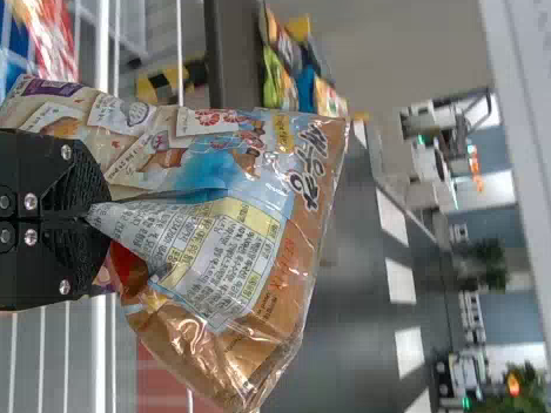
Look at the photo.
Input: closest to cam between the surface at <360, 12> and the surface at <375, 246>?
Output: the surface at <360, 12>
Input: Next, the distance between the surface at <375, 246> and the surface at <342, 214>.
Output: 108 cm
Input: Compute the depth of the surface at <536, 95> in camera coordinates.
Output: 27 cm
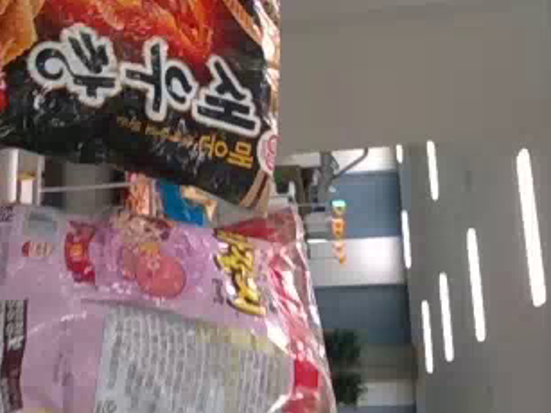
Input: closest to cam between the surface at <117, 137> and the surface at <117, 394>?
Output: the surface at <117, 394>
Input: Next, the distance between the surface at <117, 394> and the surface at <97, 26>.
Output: 19 cm
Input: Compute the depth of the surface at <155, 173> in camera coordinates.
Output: 41 cm
